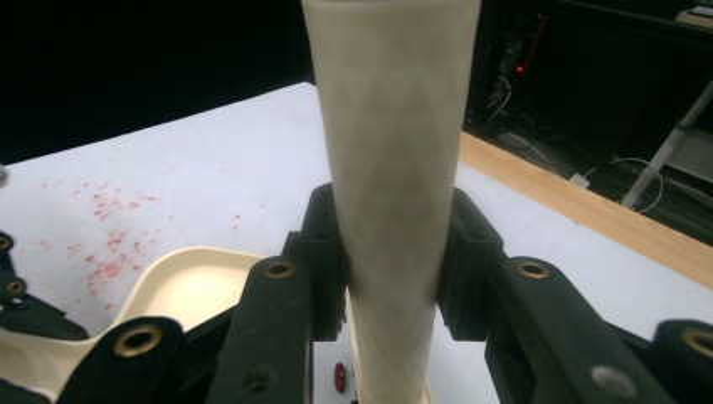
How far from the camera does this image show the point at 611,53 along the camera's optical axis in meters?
1.366

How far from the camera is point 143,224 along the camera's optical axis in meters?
0.291

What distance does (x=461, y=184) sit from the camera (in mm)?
368

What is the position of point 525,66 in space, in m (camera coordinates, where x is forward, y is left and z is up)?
(1.699, -0.792, 0.631)

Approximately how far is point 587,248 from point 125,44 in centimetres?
102.3

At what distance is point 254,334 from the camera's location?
0.055m

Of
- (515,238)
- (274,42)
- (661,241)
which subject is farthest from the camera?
(274,42)

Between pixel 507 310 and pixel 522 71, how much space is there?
1.909m

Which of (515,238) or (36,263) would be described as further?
(515,238)

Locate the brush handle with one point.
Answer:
(390, 169)

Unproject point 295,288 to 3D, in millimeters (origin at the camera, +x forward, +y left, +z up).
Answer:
(66, 11, -16)

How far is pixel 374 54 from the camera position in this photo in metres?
0.052

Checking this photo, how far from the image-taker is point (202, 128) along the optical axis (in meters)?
0.413

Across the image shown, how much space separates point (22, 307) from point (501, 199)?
0.355m

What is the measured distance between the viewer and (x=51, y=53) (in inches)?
30.58

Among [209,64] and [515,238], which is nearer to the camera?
[515,238]

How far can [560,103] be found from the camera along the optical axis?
5.250 feet

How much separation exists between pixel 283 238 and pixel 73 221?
167mm
